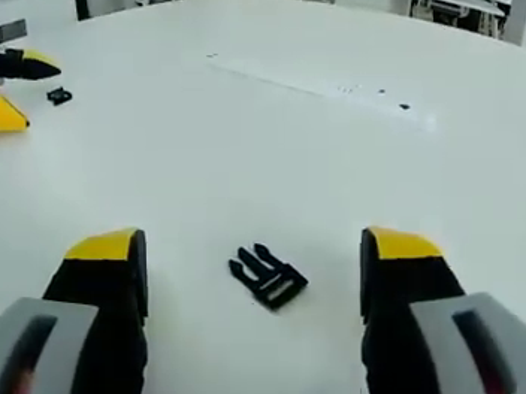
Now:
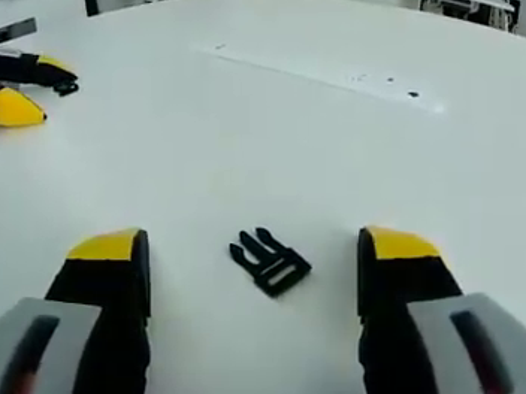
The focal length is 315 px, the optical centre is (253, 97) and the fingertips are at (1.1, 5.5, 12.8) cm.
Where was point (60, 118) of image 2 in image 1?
[49, 125]
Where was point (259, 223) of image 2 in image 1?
[256, 239]
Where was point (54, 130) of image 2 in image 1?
[43, 136]
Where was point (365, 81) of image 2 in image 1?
[356, 92]
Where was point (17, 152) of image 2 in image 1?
[4, 159]
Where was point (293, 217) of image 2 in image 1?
[290, 233]
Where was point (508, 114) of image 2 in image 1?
[500, 126]
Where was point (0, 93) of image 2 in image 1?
out of view
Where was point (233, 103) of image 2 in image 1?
[227, 116]
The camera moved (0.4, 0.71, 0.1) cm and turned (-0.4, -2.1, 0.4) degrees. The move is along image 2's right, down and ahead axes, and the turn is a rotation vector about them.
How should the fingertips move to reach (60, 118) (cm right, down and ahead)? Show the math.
Match in image 1: (49, 125)
Lens distortion: too large to triangulate
Depth by eye ≈ 22.3 cm
Right of the camera ≈ -15.8 cm
Down from the camera ≈ 1.7 cm
From the fingertips = (right, down, depth) − fingertips = (-15.8, 1.7, 22.3) − (1.1, 5.5, 12.8) = (-16.9, -3.8, 9.5) cm
Would the fingertips close on that exact spot? no
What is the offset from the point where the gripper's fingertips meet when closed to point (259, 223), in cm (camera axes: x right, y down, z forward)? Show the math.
Match in image 1: (256, 239)
Lens distortion: too large to triangulate
Depth by eye ≈ 13.4 cm
Right of the camera ≈ 0.3 cm
Down from the camera ≈ 5.7 cm
From the fingertips = (right, down, depth) − fingertips = (0.3, 5.7, 13.4) − (1.1, 5.5, 12.8) = (-0.8, 0.2, 0.6) cm
Would the fingertips close on that exact spot? maybe
